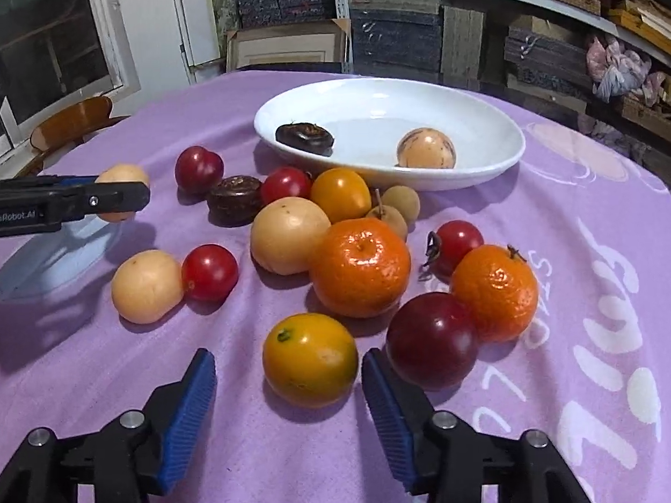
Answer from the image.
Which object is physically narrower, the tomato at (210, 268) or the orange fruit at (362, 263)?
tomato
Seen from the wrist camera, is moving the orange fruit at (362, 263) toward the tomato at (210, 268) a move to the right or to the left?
left
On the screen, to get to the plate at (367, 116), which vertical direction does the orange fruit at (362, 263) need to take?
up
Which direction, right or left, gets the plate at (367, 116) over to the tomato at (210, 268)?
left
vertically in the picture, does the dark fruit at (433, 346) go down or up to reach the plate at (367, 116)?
up
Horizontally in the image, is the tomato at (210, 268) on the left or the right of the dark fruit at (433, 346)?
left
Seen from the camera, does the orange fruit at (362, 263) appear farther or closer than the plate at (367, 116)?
closer
